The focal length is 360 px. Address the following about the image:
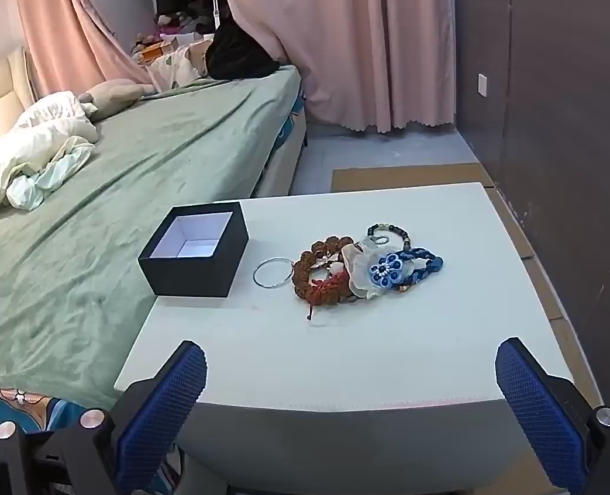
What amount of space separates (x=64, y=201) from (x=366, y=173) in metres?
1.22

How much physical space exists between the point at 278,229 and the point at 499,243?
0.30 m

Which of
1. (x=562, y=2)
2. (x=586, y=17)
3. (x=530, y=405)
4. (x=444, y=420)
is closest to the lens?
(x=530, y=405)

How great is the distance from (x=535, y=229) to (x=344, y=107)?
121.4 centimetres

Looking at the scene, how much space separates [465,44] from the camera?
140.3 centimetres

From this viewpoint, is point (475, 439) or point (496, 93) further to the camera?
point (496, 93)

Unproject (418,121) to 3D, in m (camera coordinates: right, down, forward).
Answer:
(0.598, -0.680, 1.786)

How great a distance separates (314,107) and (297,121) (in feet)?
1.13

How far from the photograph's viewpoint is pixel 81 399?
1.036 ft

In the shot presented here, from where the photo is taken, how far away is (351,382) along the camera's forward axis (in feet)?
0.98

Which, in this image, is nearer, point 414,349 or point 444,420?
point 444,420

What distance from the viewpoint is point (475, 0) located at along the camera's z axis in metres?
1.14

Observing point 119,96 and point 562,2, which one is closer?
point 562,2

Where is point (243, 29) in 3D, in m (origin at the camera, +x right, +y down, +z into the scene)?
(-0.328, -1.039, 1.488)

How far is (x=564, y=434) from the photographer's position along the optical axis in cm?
5.6

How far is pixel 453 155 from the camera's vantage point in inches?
62.51

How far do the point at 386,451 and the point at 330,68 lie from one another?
70.22 inches

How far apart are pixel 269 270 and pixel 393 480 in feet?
1.08

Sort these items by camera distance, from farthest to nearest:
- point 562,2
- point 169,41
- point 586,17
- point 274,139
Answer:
point 169,41 → point 274,139 → point 562,2 → point 586,17

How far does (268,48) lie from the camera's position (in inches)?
60.26

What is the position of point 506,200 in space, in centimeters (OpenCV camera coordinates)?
(76.0, -17.8, 120.5)

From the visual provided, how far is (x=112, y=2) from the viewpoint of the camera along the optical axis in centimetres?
173.6

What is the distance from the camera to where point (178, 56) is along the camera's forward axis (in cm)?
177.9
